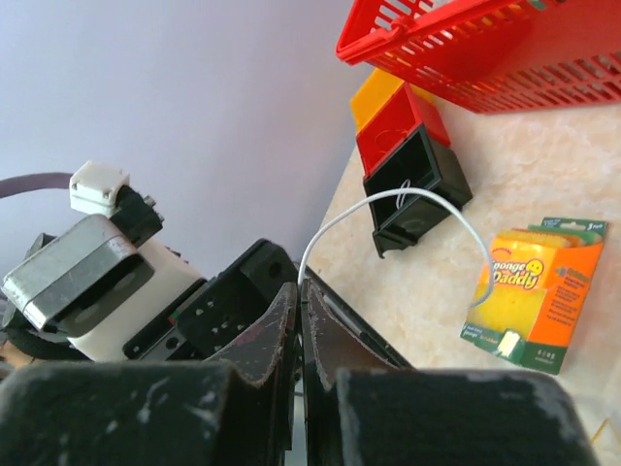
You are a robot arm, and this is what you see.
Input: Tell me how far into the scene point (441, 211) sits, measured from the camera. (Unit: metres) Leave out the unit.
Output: 0.545
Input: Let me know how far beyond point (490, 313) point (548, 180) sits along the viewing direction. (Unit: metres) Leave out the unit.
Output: 0.063
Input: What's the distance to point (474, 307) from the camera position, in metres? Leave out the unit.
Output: 0.398
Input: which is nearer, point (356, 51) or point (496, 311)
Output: point (496, 311)
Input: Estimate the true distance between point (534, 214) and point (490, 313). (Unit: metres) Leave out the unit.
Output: 0.148
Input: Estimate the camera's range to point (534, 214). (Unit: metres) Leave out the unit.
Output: 0.445
